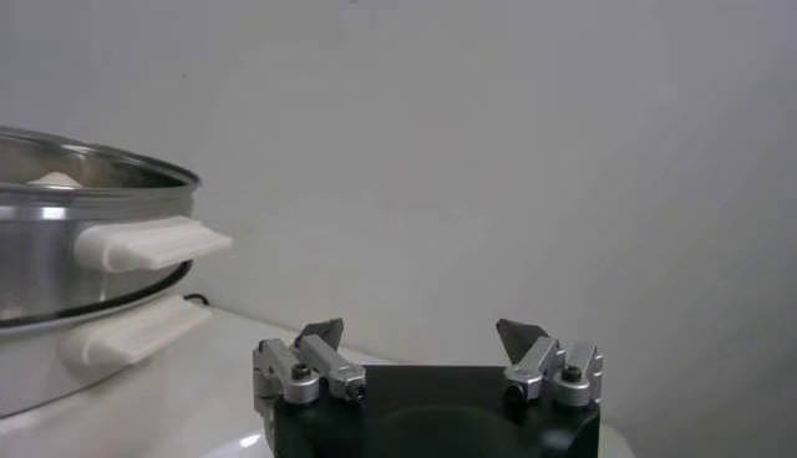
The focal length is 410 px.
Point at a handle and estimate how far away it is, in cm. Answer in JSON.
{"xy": [147, 245], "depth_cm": 23.0}
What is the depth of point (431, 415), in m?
0.132
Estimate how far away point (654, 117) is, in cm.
48.7
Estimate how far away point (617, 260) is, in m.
0.515
